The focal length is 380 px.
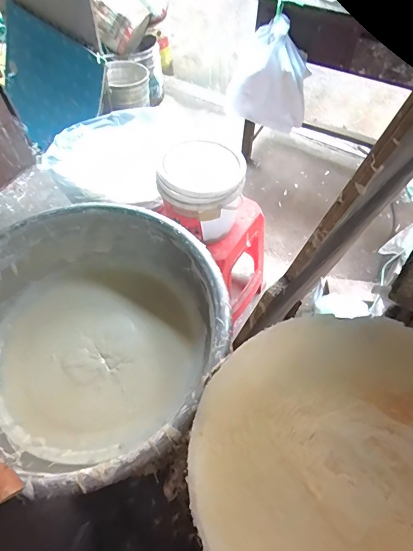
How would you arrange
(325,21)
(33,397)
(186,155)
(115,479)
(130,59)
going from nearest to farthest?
(115,479) → (33,397) → (186,155) → (325,21) → (130,59)

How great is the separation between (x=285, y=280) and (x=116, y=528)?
982 millimetres

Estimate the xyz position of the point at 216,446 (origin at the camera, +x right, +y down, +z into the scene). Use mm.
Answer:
(12, 205, 451)

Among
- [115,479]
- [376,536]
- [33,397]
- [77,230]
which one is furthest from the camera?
[77,230]

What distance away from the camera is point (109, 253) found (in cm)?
95.3

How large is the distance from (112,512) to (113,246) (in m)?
0.827

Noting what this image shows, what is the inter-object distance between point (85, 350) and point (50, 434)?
0.614 feet

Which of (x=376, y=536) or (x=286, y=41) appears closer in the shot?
(x=376, y=536)

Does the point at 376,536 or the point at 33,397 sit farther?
the point at 33,397

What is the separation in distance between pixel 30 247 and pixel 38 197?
42.79 inches

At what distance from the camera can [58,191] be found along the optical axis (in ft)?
6.160

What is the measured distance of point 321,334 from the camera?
0.505 metres

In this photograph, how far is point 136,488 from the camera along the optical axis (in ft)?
3.872

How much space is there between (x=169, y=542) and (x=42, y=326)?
0.729 meters

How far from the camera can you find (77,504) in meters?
1.166

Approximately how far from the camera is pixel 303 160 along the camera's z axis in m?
2.027

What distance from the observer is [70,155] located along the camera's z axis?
1263 mm

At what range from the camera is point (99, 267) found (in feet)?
3.186

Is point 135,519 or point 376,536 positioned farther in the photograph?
point 135,519

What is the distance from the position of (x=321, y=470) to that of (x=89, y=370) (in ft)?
1.876

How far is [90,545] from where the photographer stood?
1107mm

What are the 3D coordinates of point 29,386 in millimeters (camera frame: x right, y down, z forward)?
(-394, 247, 834)

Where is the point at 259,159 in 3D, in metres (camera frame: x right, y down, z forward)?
(0.289, -0.631, 2.050)
